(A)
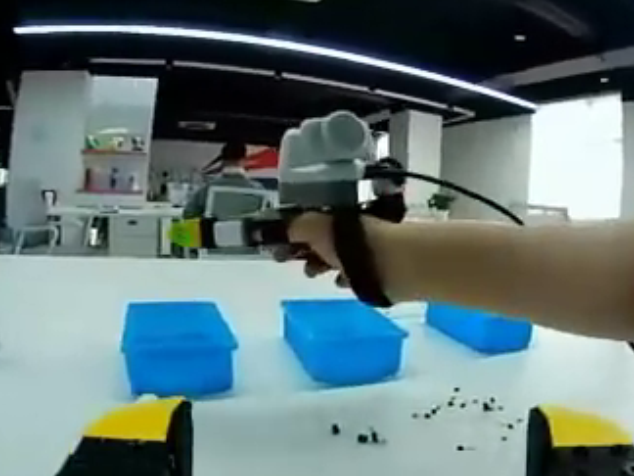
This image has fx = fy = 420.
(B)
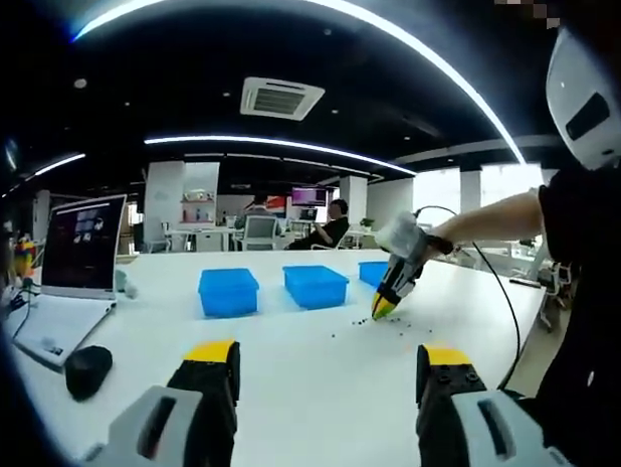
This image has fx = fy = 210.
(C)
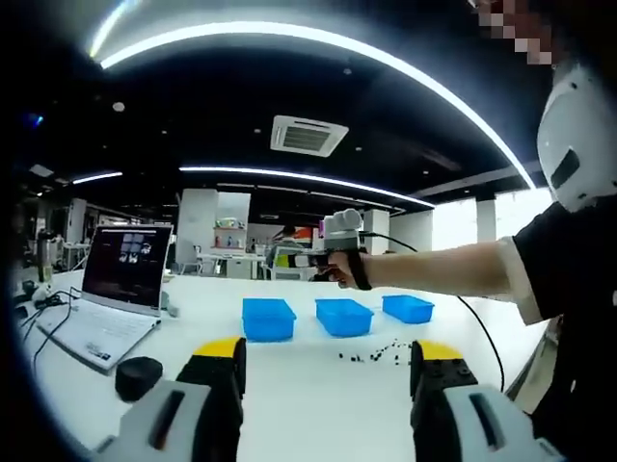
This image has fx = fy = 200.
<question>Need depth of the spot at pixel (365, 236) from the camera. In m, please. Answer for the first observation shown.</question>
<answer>The spot at pixel (365, 236) is at a depth of 0.30 m.</answer>
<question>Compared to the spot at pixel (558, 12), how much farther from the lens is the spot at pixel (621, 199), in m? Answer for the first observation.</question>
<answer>The depth offset of the spot at pixel (621, 199) relative to the spot at pixel (558, 12) is 1.15 m.</answer>
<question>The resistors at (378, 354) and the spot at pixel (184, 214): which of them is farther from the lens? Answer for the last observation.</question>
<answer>For the resistors at (378, 354) versus the spot at pixel (184, 214), the deeper object is the spot at pixel (184, 214).</answer>
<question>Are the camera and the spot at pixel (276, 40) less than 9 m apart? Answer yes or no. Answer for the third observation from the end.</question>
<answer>yes</answer>
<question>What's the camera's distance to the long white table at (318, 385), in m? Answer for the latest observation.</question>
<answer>The distance between the camera and the long white table at (318, 385) comes out to 0.26 m.</answer>
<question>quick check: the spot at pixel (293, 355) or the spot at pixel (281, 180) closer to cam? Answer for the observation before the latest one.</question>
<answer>Out of the spot at pixel (293, 355) and the spot at pixel (281, 180), closest to the camera is the spot at pixel (293, 355).</answer>
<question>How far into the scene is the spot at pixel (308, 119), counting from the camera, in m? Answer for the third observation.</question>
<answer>The distance from the camera to the spot at pixel (308, 119) is 2.02 m.</answer>
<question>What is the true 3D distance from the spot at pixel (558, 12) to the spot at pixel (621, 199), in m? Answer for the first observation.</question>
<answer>distance from the spot at pixel (558, 12) to the spot at pixel (621, 199) is roughly 2.32 m</answer>
